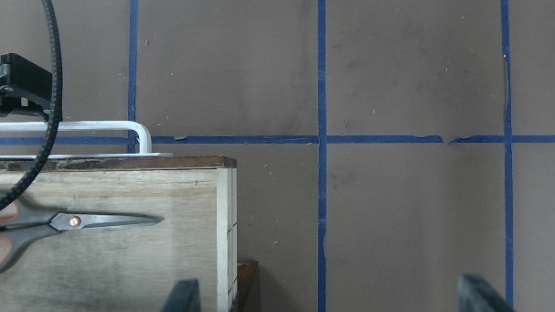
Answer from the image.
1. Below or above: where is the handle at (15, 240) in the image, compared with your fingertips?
above
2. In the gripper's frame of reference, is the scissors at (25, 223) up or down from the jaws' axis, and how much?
0.033 m down
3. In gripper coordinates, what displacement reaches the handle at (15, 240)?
0.234 m to the left, 0.044 m down, 0.167 m forward
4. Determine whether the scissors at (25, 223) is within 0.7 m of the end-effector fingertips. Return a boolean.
true
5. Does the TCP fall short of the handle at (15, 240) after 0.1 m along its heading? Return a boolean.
true
